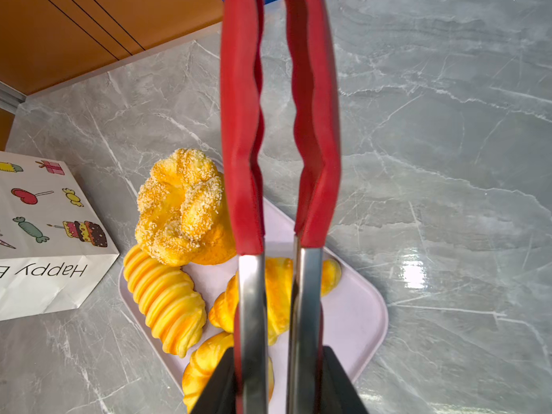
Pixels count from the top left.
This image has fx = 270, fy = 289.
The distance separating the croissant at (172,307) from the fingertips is 9.5 inches.
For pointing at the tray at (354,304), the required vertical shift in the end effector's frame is down.
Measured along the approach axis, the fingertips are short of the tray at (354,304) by 5.5 inches.
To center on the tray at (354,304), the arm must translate right.
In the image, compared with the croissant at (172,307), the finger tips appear lower.
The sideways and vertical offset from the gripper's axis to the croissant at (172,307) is 4.8 inches to the left and 5.4 inches down.
